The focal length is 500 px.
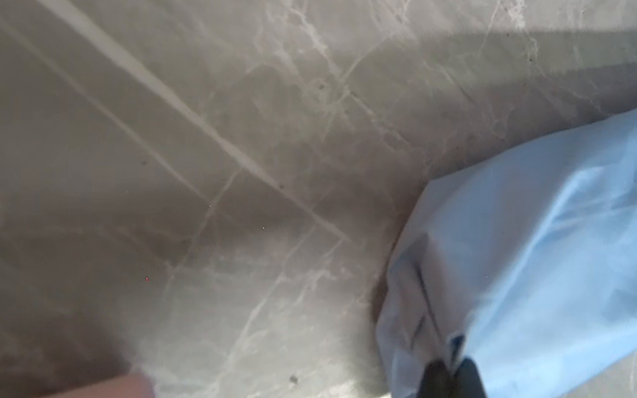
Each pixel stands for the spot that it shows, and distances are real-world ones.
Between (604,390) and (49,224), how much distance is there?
188 mm

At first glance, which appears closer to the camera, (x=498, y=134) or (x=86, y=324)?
(x=86, y=324)

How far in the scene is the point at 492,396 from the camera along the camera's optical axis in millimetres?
113

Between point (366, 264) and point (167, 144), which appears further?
point (366, 264)

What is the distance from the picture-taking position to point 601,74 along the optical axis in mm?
160

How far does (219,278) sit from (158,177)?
2.5cm

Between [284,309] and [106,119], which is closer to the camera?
[106,119]

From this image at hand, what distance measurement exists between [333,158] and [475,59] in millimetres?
52

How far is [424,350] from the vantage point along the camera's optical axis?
0.377ft

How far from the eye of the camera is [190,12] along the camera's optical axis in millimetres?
114

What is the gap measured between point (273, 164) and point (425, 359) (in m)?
0.055

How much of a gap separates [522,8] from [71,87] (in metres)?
0.120

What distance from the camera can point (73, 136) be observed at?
11.3cm

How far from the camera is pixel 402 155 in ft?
0.451

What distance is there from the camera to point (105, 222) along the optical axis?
0.386 feet

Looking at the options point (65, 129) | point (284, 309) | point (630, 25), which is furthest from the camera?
point (630, 25)

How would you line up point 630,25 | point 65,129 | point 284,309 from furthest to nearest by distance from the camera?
point 630,25 → point 284,309 → point 65,129

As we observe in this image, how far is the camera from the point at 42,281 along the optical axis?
11.7cm

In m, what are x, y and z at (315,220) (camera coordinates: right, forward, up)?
(0.000, 0.132, -0.004)

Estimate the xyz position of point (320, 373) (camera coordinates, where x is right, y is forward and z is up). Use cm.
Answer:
(0.2, 14.0, -4.1)

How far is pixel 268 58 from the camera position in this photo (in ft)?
0.397

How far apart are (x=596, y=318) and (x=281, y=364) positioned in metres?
0.079

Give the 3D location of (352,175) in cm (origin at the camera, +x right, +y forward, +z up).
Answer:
(1.0, 13.4, 0.6)
